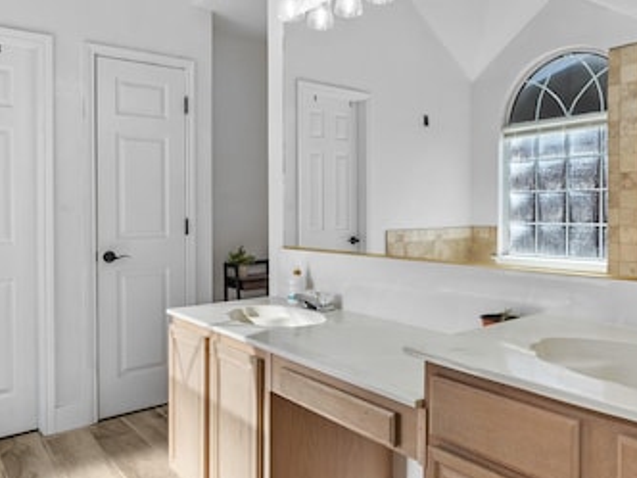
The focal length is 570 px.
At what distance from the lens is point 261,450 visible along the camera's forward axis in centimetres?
192

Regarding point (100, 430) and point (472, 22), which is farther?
point (100, 430)

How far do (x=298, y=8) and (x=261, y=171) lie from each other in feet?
5.63

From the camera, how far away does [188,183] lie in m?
3.56

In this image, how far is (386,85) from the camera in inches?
81.7

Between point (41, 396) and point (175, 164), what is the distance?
1.47m

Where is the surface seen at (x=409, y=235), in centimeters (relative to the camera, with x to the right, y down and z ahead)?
(33, -2, 202)

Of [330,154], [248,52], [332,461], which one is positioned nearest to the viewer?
[332,461]

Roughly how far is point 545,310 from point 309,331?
31.2 inches

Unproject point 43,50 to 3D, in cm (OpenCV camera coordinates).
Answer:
(-143, -99, 306)

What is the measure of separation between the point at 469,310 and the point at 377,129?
746 mm

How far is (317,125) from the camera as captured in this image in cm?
247

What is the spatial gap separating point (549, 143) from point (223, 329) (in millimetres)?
1270

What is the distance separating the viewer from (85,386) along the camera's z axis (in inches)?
128

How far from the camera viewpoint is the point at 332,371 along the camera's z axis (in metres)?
1.56

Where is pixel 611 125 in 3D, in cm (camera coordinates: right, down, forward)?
(76, -29, 142)

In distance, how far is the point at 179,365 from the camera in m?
2.39

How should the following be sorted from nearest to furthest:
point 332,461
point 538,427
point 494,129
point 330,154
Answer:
point 538,427 < point 494,129 < point 332,461 < point 330,154

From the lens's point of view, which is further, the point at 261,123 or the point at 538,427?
the point at 261,123

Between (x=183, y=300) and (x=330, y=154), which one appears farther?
(x=183, y=300)

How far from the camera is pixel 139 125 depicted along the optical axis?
338 centimetres

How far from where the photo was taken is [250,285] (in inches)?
147

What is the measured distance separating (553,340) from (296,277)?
136 centimetres
